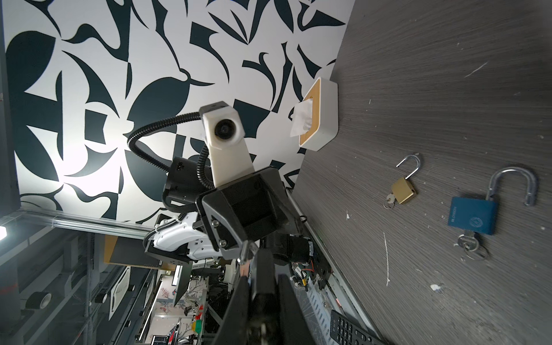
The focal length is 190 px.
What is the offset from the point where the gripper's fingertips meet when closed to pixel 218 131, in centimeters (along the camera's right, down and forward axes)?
(-4.3, -9.0, 9.4)

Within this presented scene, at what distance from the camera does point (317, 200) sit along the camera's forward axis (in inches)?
22.08

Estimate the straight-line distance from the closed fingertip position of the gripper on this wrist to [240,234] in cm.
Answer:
6.2

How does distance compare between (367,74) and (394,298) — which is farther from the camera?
(367,74)

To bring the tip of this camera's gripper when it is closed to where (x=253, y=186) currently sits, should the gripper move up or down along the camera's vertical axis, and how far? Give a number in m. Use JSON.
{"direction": "up", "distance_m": 0.038}

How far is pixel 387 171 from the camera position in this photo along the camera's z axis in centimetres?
35.3

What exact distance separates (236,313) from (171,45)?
0.735m

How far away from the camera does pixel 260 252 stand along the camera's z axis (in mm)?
101

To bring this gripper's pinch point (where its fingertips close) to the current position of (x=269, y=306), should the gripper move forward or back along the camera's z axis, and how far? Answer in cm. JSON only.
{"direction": "back", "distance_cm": 2.4}

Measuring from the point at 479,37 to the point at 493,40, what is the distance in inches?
0.71

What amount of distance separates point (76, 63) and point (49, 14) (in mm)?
117

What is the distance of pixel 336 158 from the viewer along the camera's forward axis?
0.517m

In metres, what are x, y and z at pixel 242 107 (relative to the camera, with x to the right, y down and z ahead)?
(-0.077, -0.227, 0.695)

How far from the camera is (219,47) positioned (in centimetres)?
62.5

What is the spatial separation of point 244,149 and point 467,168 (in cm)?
27.8

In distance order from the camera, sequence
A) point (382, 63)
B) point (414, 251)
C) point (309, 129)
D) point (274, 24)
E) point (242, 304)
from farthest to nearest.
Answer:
point (274, 24) > point (309, 129) > point (382, 63) > point (414, 251) > point (242, 304)

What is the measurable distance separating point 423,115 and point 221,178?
331 millimetres

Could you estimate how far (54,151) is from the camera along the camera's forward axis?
24.89 inches

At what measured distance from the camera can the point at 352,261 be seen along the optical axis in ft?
1.270

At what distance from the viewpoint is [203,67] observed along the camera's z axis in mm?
635

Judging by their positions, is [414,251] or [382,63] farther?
[382,63]

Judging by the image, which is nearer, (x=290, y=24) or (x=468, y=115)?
(x=468, y=115)

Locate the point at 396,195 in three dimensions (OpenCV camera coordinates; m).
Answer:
(0.217, 0.031, 0.315)

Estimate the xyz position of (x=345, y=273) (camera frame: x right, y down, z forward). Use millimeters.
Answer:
(169, 191, 400)

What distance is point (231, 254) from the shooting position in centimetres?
19.7

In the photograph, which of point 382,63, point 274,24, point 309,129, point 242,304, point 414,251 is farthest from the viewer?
point 274,24

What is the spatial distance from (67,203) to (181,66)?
611 mm
